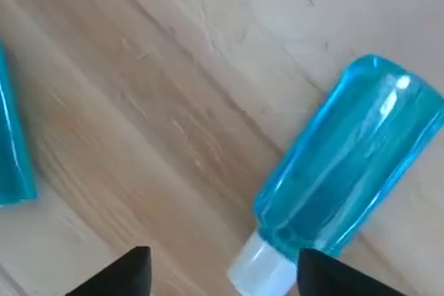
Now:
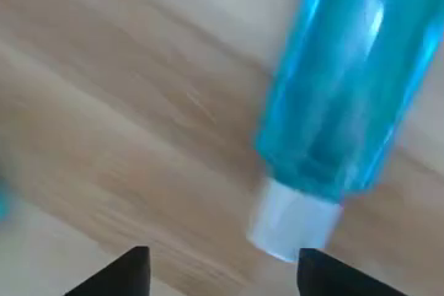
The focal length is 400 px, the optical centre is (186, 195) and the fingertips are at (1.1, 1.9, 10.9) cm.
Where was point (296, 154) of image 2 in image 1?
[280, 220]
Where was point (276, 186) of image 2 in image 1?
[257, 238]
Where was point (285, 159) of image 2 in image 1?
[271, 220]
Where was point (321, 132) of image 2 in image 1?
[303, 207]
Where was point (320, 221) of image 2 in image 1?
[286, 275]
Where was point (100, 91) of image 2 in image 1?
[139, 122]
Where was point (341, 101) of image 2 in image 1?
[326, 187]
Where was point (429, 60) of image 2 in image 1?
[401, 174]
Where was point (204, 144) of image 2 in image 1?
[211, 187]
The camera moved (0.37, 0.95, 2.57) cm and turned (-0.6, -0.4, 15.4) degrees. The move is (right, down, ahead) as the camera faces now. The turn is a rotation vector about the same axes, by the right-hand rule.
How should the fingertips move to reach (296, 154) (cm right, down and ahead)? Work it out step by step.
Match in image 1: (280, 220)
Lens distortion: small
Without the rotation = (280, 220) rotated by (0.6, 0.4, -15.4) degrees = (286, 190)
Parallax in y = 190 - 154 = 36 px
Pixels from centre = 190 - 195 = -5 px
Depth = (focal length * move down - pixels from centre * move ahead) / parallax = (400 * 0.95 - (-5) * 2.57) / 36 = (380 - (-12.85)) / 36 = 392.85 / 36 = 10.9 cm
Right of the camera = (x - centre x) * depth / focal length = (296 - 186) * 10.9 / 400 = 3.0 cm
Down from the camera = (y - centre y) * depth / focal length = (154 - 195) * 10.9 / 400 = -1.1 cm
Offset = (right, down, depth) - fingertips = (3.0, -1.1, 10.9) - (1.1, 1.9, 10.9) = (1.9, -3.0, 0.0) cm
Between the fingers? no
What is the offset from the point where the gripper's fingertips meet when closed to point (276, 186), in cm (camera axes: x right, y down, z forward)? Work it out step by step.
Match in image 1: (257, 238)
Lens distortion: small
Without the rotation = (257, 238) rotated by (0.6, 0.4, -15.4) degrees = (268, 213)
Parallax in y = 213 - 186 = 27 px
Pixels from centre = 213 - 195 = 18 px
Depth = (focal length * move down - pixels from centre * move ahead) / parallax = (400 * 0.95 - 18 * 2.57) / 27 = (380 - 46.26) / 27 = 333.74 / 27 = 12.4 cm
Right of the camera = (x - centre x) * depth / focal length = (276 - 186) * 12.4 / 400 = 2.8 cm
Down from the camera = (y - centre y) * depth / focal length = (186 - 195) * 12.4 / 400 = -0.3 cm
Offset = (right, down, depth) - fingertips = (2.8, -0.3, 12.4) - (1.1, 1.9, 10.9) = (1.7, -2.2, 1.5) cm
Between the fingers? no
